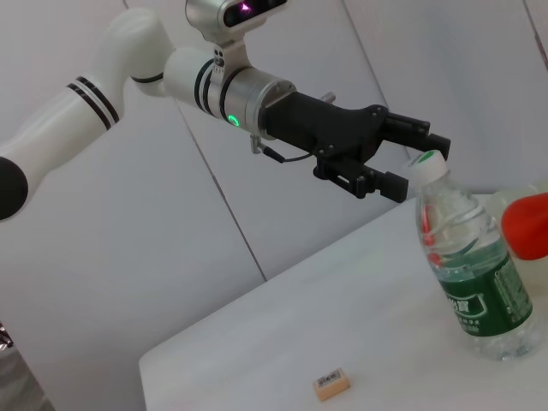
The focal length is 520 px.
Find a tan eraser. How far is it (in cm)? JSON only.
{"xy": [334, 383], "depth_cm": 48.6}
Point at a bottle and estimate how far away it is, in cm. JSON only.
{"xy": [465, 248], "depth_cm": 41.5}
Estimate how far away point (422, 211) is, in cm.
43.3
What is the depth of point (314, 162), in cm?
96.4
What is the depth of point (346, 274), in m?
0.78
